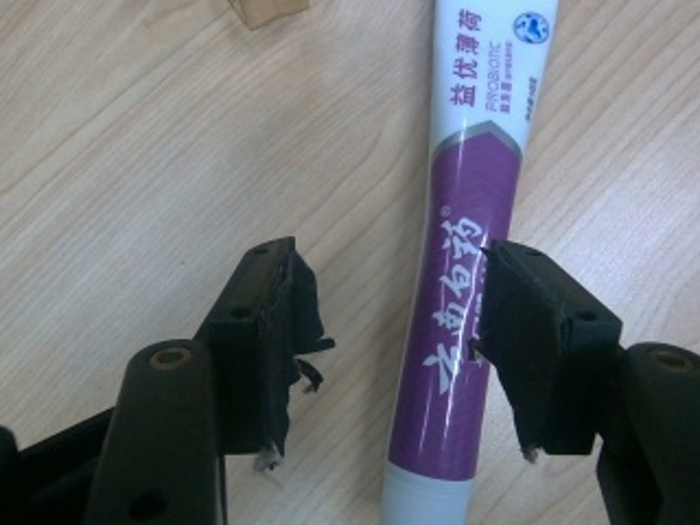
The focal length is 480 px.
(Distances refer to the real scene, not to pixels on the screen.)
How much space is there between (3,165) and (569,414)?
8.22 inches

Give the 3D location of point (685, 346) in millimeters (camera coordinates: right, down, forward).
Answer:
(121, 30, 170)

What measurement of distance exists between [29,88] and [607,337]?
0.213 m

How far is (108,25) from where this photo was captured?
18.3 cm

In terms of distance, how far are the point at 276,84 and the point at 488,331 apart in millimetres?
126

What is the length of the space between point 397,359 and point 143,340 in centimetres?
9.5

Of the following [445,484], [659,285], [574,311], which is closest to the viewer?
[574,311]

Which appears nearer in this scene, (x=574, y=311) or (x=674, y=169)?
(x=574, y=311)

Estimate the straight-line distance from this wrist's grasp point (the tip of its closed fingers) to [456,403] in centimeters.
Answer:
5.6

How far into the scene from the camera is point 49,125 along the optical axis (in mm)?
182

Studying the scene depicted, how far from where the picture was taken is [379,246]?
176 millimetres

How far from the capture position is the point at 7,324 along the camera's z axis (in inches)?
7.02

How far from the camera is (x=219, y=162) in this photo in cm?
17.9

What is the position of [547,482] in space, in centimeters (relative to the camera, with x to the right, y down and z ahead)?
(7.1, 7.8, 16.8)

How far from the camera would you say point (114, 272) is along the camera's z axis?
17.8cm

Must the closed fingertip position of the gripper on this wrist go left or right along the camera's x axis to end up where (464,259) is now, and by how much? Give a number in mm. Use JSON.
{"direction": "right", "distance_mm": 26}

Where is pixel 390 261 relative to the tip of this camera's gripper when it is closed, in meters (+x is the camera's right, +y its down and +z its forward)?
(0.006, -0.002, 0.064)

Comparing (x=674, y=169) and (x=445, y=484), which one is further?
(x=674, y=169)

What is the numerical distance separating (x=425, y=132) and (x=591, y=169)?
0.063 meters

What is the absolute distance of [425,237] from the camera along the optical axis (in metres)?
0.156

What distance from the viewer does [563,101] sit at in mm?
176

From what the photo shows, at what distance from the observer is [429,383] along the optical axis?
14.4 cm

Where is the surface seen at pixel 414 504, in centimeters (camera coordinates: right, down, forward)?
(2.0, 7.3, 14.3)

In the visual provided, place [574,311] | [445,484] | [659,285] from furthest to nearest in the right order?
[659,285] > [445,484] > [574,311]

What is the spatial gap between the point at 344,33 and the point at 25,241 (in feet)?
0.477

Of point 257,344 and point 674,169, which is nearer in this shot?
point 257,344

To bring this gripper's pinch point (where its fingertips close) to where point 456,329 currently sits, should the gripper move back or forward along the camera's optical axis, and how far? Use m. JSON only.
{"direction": "forward", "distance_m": 0.033}
